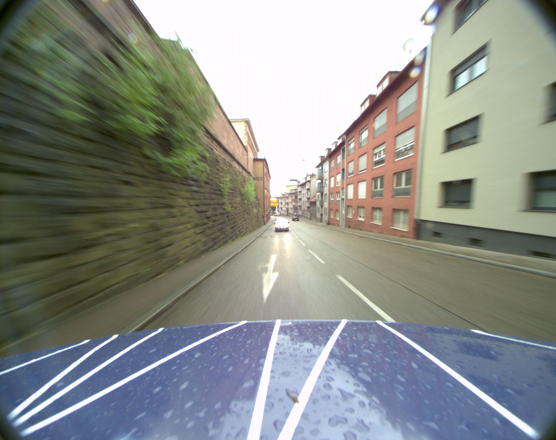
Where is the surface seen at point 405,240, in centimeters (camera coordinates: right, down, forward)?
(873, 127, 1346)

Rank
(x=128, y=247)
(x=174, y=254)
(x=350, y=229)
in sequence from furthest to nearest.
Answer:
(x=350, y=229)
(x=174, y=254)
(x=128, y=247)

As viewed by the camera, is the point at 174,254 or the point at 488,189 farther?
the point at 488,189

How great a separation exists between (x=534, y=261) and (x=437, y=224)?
416cm

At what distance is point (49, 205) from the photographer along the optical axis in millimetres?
2992

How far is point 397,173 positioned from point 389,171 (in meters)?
1.19

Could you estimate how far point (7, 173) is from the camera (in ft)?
8.47

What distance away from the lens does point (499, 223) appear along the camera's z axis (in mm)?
7641

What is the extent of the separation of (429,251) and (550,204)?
13.1ft

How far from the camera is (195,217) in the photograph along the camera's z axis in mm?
8027

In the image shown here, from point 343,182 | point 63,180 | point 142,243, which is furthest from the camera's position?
point 343,182

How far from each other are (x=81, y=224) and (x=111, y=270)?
982 millimetres

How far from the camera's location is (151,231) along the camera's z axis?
5174mm

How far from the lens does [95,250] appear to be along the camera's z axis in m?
3.55

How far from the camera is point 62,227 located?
3.14 meters

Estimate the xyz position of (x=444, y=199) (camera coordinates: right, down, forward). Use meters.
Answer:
(8.94, -1.22, 10.52)

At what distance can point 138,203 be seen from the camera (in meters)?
4.90

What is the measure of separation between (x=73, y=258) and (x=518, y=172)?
1271cm

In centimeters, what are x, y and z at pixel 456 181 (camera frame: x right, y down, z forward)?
(861, -195, 949)

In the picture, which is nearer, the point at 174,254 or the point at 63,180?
the point at 63,180

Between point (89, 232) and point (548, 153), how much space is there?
40.9ft

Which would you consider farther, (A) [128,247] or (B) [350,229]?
(B) [350,229]

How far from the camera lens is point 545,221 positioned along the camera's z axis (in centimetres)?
631
